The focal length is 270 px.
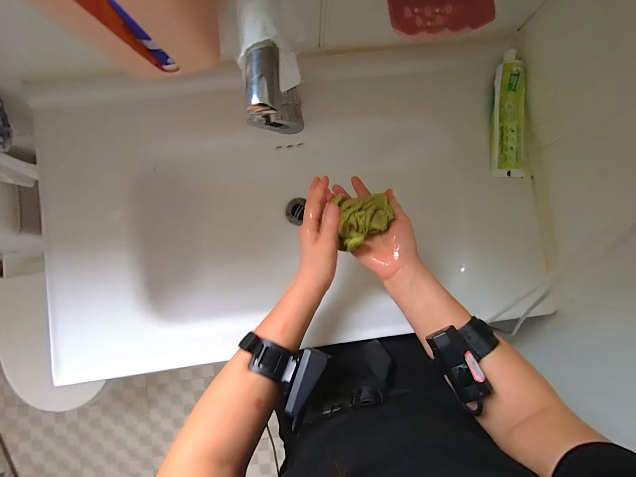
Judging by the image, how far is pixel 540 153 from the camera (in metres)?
0.447

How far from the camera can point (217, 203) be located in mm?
593

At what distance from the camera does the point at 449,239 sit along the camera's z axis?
496 millimetres

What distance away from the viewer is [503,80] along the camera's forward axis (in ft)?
1.510

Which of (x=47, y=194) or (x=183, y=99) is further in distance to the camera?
(x=183, y=99)

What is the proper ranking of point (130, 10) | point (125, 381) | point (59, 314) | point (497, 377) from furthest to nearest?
point (125, 381) > point (59, 314) > point (497, 377) > point (130, 10)

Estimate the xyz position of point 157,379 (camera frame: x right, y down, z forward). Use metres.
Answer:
(-0.701, 0.613, 1.191)

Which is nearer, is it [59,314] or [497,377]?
[497,377]

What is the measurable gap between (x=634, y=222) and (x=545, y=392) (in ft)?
0.727

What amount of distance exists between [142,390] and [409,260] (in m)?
1.329

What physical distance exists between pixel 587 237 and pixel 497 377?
250mm

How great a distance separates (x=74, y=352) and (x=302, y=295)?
393 mm

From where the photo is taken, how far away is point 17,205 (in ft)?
1.927

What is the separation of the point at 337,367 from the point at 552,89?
523 millimetres

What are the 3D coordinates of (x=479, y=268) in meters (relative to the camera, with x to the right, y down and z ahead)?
(0.273, 0.051, 0.462)

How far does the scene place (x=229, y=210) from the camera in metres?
0.614

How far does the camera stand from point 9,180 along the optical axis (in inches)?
20.55

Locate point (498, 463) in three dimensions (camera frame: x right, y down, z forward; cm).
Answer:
(13.3, 16.6, 20.2)

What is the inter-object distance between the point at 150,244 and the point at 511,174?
62.4cm

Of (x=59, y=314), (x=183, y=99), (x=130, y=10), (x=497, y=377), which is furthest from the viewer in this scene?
(x=183, y=99)

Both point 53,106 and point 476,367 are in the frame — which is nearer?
point 476,367

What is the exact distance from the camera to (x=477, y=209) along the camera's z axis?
1.590ft

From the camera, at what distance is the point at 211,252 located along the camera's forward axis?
570 mm
